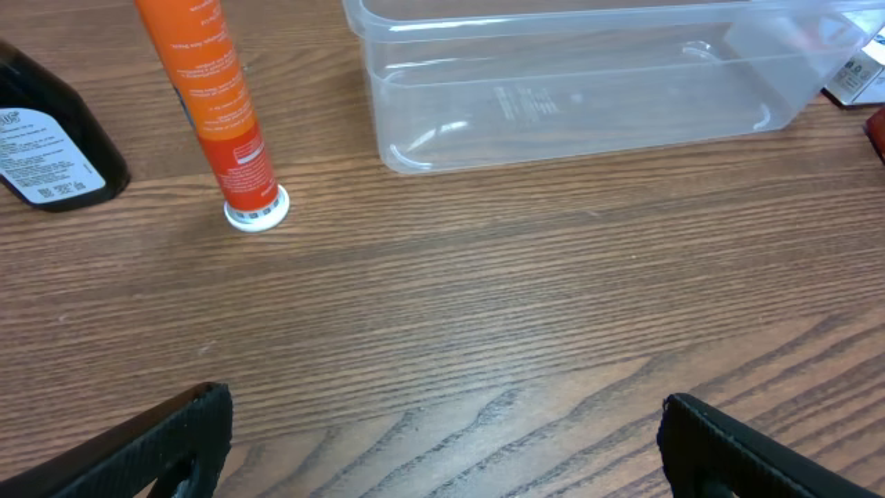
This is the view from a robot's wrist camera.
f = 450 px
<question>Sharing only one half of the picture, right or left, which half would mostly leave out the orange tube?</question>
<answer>Right</answer>
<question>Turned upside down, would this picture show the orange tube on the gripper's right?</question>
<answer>Yes</answer>
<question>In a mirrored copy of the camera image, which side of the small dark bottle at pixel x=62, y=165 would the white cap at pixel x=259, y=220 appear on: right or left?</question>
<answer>Left</answer>
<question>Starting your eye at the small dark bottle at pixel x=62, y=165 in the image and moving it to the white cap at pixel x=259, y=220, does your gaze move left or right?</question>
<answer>Right</answer>
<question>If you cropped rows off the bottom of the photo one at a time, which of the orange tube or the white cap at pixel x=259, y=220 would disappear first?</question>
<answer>The white cap</answer>
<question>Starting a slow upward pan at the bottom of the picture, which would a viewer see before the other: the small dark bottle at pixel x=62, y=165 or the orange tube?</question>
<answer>The small dark bottle</answer>
